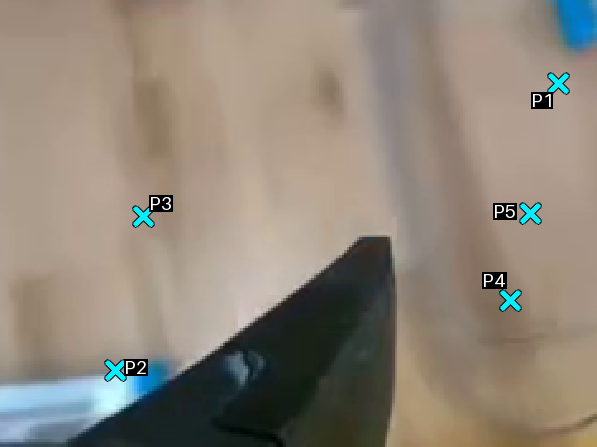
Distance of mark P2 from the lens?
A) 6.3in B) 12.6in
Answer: B
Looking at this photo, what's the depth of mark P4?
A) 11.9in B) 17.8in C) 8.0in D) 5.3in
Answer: A
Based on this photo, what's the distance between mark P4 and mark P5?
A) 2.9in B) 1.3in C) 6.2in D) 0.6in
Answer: B
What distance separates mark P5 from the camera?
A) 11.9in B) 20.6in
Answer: A
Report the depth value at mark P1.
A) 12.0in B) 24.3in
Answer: A
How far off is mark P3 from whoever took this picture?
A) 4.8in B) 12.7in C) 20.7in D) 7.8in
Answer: B
